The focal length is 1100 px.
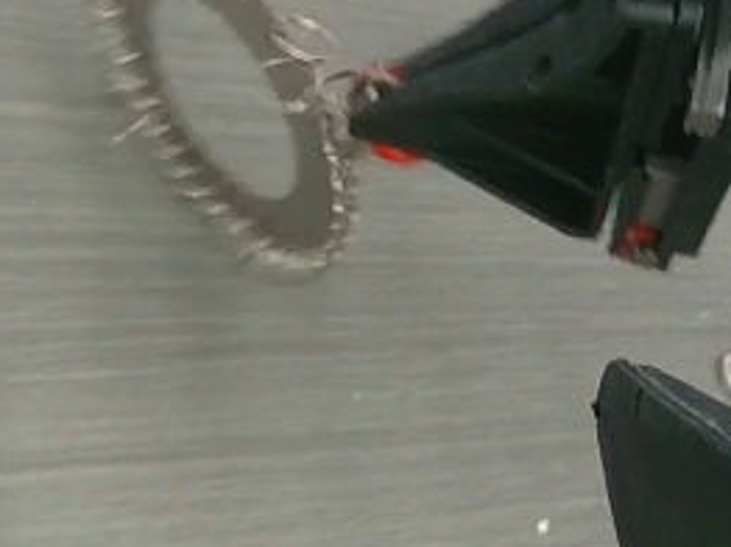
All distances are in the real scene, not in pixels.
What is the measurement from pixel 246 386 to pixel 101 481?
0.071 m

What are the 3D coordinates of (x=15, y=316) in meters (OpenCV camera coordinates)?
(-0.127, 0.016, 0.392)

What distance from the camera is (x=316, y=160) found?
35.1cm

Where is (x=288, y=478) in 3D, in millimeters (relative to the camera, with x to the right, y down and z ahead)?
(-29, 77, 415)

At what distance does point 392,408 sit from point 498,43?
205 mm

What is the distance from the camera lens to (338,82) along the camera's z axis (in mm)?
337

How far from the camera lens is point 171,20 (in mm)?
496

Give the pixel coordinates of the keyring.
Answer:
(227,101)

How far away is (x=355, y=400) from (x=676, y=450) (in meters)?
0.326

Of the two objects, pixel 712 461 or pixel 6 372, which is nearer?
pixel 712 461

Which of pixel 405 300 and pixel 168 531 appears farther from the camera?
pixel 405 300

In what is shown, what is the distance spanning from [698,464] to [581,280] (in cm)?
43.0

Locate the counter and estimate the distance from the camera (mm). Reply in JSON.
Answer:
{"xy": [107, 500], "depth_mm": 377}

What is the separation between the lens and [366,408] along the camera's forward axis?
44.7 centimetres

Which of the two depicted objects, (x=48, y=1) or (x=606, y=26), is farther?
(x=48, y=1)

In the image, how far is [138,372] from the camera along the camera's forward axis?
1.329 feet

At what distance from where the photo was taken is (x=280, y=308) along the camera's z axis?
0.450 meters

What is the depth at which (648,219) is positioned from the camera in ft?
0.919

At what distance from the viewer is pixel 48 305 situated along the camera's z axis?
40.1 centimetres
